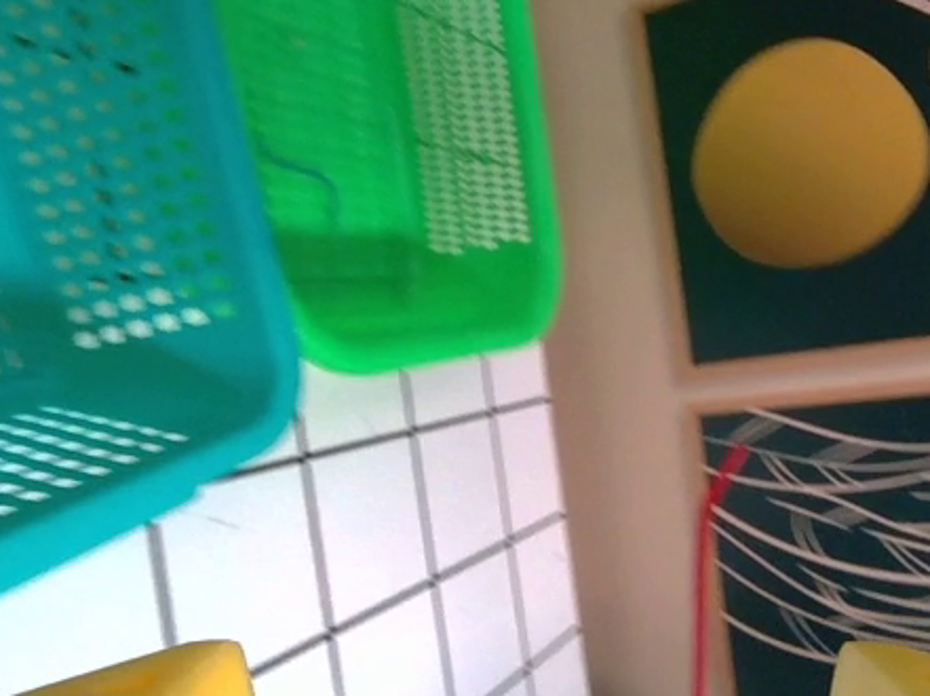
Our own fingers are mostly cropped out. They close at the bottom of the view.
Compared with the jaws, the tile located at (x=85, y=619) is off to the left.
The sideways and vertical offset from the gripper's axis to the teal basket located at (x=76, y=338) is 187mm left and 64mm down.
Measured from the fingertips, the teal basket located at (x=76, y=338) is 311mm away.
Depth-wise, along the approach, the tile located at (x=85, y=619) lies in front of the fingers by 195mm.
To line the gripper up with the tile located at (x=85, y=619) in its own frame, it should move 188mm left and 172mm down.
